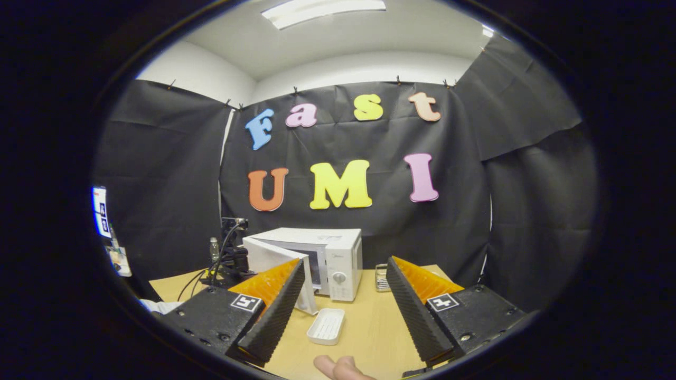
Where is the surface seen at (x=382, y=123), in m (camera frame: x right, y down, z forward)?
(0.273, -0.515, 0.983)

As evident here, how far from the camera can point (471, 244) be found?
73.9 cm

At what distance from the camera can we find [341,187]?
986 mm

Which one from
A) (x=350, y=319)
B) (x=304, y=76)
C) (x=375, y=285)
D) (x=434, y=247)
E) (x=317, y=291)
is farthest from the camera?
(x=304, y=76)

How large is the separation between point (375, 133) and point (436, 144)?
38.7 cm

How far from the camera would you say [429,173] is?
856 millimetres

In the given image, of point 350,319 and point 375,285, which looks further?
point 375,285

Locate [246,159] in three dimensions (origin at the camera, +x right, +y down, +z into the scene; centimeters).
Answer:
(-71.3, -29.8, 112.7)

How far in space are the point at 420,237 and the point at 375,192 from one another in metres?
0.38

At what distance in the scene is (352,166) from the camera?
993 mm

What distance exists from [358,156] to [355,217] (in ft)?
1.35

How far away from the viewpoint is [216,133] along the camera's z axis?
100.4 cm

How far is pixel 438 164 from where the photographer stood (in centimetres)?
84.6

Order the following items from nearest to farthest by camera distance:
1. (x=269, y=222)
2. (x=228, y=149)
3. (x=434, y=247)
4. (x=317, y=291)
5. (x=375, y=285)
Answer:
(x=317, y=291) → (x=375, y=285) → (x=434, y=247) → (x=269, y=222) → (x=228, y=149)

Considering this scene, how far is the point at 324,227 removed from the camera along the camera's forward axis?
0.97 meters

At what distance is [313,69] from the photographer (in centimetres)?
159.2

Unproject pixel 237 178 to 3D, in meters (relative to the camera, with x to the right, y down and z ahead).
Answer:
(-0.778, -0.129, 1.113)

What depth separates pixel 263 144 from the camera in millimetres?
1120

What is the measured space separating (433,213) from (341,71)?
1881 millimetres

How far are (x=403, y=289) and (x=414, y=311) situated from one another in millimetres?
25

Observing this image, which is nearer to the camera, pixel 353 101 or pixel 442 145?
pixel 442 145

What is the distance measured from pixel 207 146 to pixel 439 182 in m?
1.57

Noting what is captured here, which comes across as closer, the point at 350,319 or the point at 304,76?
the point at 350,319
